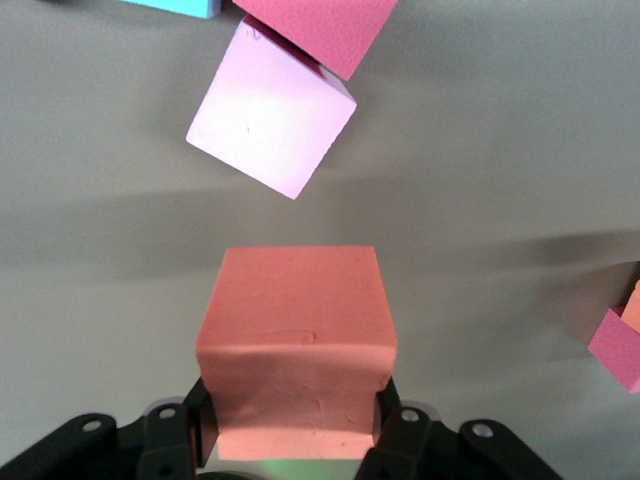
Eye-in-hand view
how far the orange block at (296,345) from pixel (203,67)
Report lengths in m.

The distance of the orange block at (296,345) from pixel (203,67) is about 0.18 m.

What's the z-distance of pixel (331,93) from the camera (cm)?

Along the camera's viewing axis, pixel (331,93) is 18 cm out.

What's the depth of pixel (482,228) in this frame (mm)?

From the lens, pixel (482,228) is about 315 mm away.

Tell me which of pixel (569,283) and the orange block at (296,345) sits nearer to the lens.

The nearer to the camera, of pixel (569,283) and the orange block at (296,345), is the orange block at (296,345).

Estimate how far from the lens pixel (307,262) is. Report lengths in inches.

The distance from the camera to pixel (307,262) is 6 in.

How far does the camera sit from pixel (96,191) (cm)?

In camera coordinates, pixel (96,191) has a depth of 25 cm.

